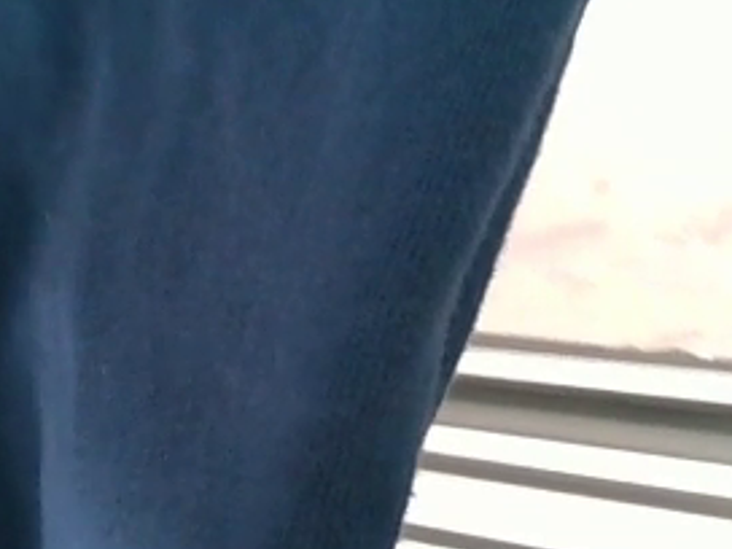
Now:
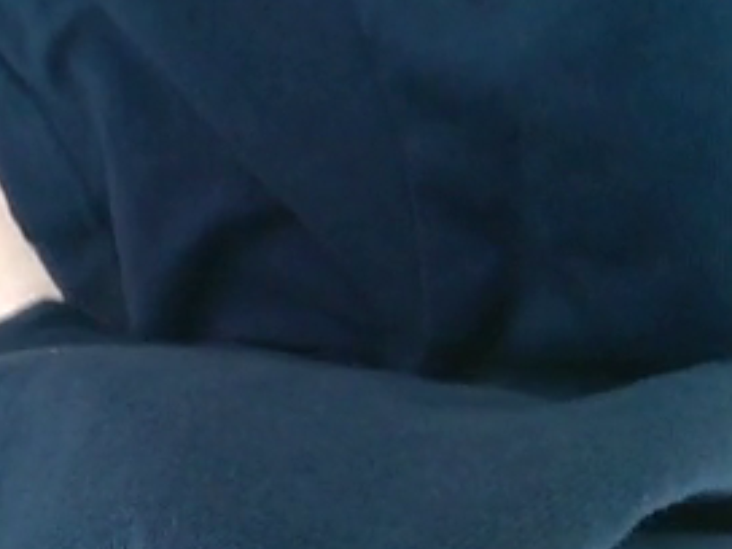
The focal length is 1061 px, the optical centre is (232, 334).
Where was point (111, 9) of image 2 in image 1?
out of view
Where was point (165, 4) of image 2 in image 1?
out of view
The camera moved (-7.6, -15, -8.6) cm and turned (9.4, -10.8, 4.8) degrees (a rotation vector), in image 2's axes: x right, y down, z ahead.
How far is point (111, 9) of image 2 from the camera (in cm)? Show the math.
Match in image 1: out of view, so can't triangulate
Estimated depth ≈ 24.3 cm
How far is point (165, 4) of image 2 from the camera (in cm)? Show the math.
Match in image 1: out of view, so can't triangulate
Estimated depth ≈ 23.6 cm
